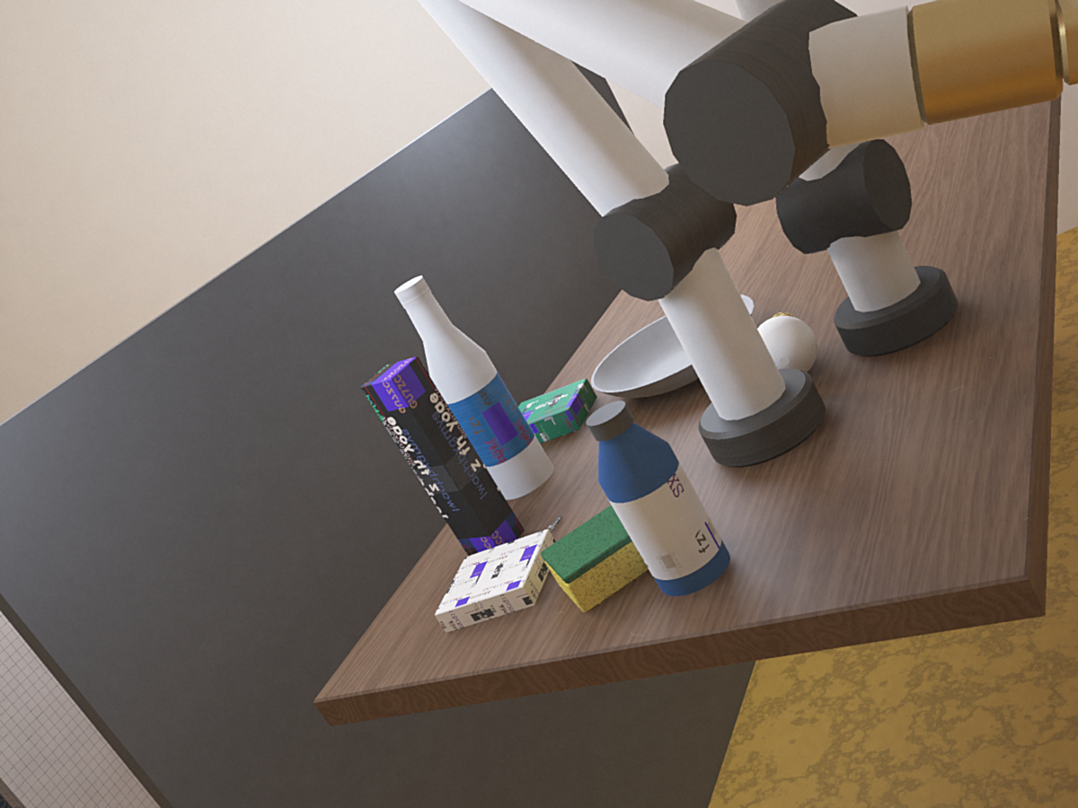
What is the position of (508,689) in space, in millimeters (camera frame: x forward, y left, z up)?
(832, 22, -213)

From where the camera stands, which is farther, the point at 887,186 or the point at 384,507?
the point at 384,507

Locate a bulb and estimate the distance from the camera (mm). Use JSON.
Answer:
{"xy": [790, 342], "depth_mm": 972}

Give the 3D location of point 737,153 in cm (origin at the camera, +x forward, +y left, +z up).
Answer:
(55.2, -9.8, 12.4)

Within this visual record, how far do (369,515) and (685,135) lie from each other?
0.949 metres

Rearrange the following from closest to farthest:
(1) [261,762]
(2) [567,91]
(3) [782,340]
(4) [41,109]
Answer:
1. (2) [567,91]
2. (3) [782,340]
3. (1) [261,762]
4. (4) [41,109]

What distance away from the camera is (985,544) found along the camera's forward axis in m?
0.660

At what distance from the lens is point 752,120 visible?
53.4 cm

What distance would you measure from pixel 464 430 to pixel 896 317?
410mm

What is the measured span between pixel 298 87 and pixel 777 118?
2994 mm

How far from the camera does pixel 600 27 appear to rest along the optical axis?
2.090 ft

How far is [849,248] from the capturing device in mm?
936

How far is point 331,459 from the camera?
1399 mm

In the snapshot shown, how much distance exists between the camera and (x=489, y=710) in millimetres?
1510

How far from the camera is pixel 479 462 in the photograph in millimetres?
991

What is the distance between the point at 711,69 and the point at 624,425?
281mm

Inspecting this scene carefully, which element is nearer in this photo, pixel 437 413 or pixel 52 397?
pixel 437 413

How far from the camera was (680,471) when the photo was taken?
767 millimetres
